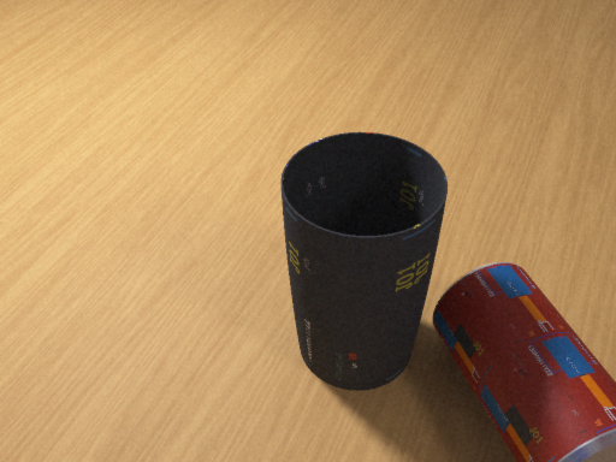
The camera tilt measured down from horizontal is 44 deg.
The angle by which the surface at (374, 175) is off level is 89 deg.
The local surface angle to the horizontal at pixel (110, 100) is 0 deg.
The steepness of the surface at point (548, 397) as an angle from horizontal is 31 deg.
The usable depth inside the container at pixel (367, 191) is 5.3 inches.
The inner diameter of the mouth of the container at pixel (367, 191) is 3.3 inches.
